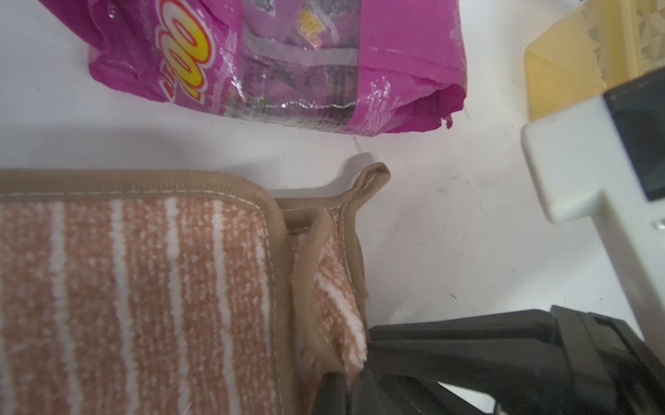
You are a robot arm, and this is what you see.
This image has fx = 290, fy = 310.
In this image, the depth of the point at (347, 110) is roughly 0.127 m.
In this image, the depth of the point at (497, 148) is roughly 0.243 m.
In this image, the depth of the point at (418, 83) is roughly 0.129 m.
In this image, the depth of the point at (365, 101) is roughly 0.126 m.
